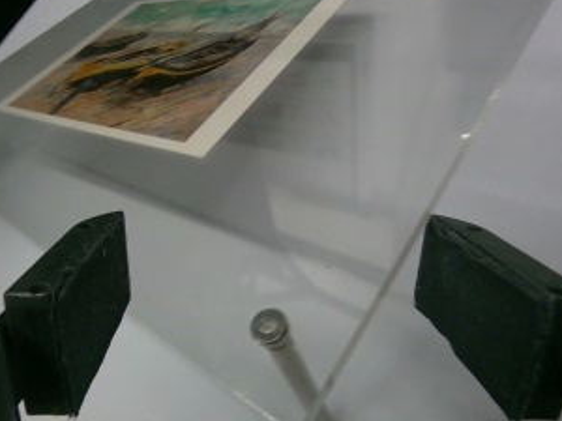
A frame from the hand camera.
Q1. Distance from camera to the pin seen at x=272, y=328: does it exceed 1.4 inches? Answer yes or no.
A1. yes

Q2. what depth is the surface at x=458, y=75 at
Answer in a sentence.
A2. Measured from the camera, the surface at x=458, y=75 is 6.9 inches away.

Q3. Can you measure the surface at x=261, y=261 to the pin seen at x=272, y=328? Answer in a sentence.
A3. distance from the surface at x=261, y=261 to the pin seen at x=272, y=328 is roughly 3.4 inches

Q4. How far into the scene is the surface at x=261, y=261, counting from the camera? Answer in a sentence.
A4. Seen from the camera, the surface at x=261, y=261 lies at a depth of 6.7 inches.

Q5. How far apart, point to point, are the surface at x=454, y=169 and the surface at x=4, y=184? Answer in a sentence.
A5. The surface at x=454, y=169 and the surface at x=4, y=184 are 11.9 inches apart.

Q6. Which is farther out, the surface at x=467, y=10 or the surface at x=454, y=169? Answer in a sentence.
A6. Ranking the surface at x=467, y=10 and the surface at x=454, y=169 by depth, the farther comes out as the surface at x=467, y=10.

